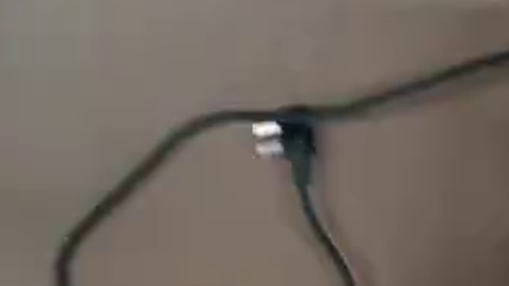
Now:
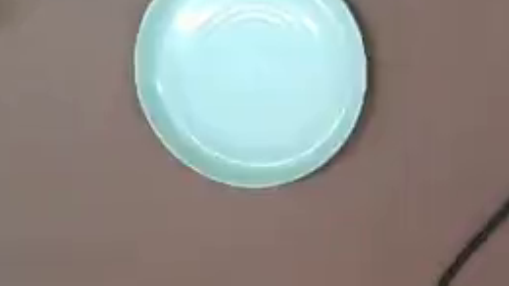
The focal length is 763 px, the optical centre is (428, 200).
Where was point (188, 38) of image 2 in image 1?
out of view
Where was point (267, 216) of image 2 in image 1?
out of view
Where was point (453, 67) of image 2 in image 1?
out of view
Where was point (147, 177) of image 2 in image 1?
out of view
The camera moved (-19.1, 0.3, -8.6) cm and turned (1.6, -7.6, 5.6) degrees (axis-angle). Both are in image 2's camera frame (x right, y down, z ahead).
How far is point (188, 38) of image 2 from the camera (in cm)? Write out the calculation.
Same point in image 1: out of view, so can't triangulate
Depth by eye ≈ 60.1 cm
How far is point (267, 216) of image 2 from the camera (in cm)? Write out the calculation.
Same point in image 1: out of view, so can't triangulate
Depth by eye ≈ 63.8 cm
